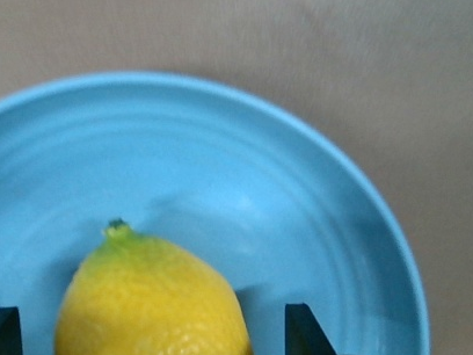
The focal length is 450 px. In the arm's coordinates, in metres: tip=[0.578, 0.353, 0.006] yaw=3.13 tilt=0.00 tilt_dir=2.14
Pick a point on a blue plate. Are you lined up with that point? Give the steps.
Blue plate: pixel (158, 146)
Going straight down, the gripper lands at: (154, 311)
Error right in the image ≈ 0.002 m
Error up in the image ≈ 0.060 m
Image right, in the arm's axes = (cos(yaw), sin(yaw)) = (cos(3.13), sin(3.13)) = (-1.000, 0.012)
Image up, in the arm's axes = (-sin(yaw), cos(yaw)) = (-0.012, -1.000)
Move = error right × image right + error up × image up = 0.002 × (-1.000, 0.012) + 0.060 × (-0.012, -1.000) = (-0.003, -0.060) m
New position = tip + move = (0.578, 0.353) + (-0.003, -0.060) = (0.575, 0.293) m
Distance to move = √((-0.003)² + (-0.060)²) = 0.060 m
Lined up (within 0.02 m)? 0.060 ≥ 0.02, so no
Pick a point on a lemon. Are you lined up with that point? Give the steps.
Lemon: pixel (158, 343)
Going straight down, the gripper lands at: (154, 311)
Error right in the image ≈ 0.003 m
Error up in the image ≈ 0.011 m, after correcting for the viewing angle (in raw pixels, the point is below the landing spot)
Image right, in the arm's axes = (cos(yaw), sin(yaw)) = (cos(3.13), sin(3.13)) = (-1.000, 0.012)
Image up, in the arm's axes = (-sin(yaw), cos(yaw)) = (-0.012, -1.000)
Move = error right × image right + error up × image up = 0.003 × (-1.000, 0.012) + 0.011 × (-0.012, -1.000) = (-0.003, -0.011) m
New position = tip + move = (0.578, 0.353) + (-0.003, -0.011) = (0.575, 0.342) m
Distance to move = √((-0.003)² + (-0.011)²) = 0.011 m
Lined up (within 0.02 m)? 0.011 < 0.02, so yes
